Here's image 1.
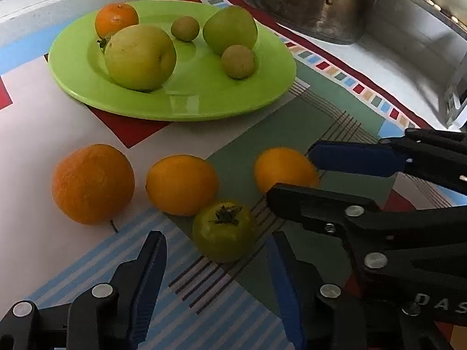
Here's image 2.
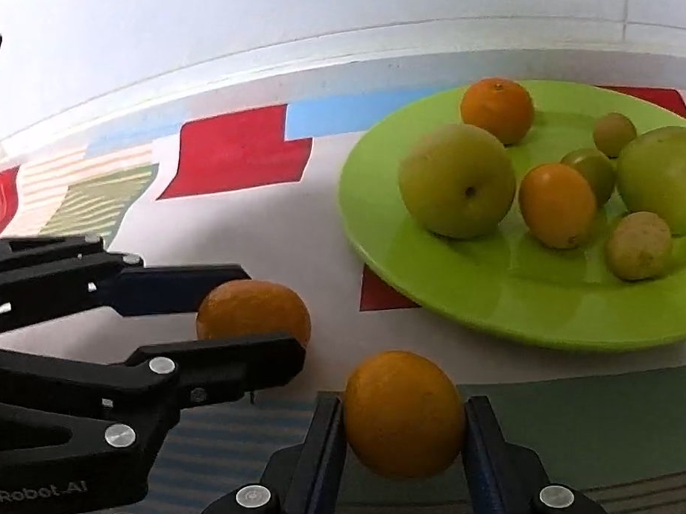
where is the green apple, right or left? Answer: right
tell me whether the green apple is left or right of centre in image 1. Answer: left
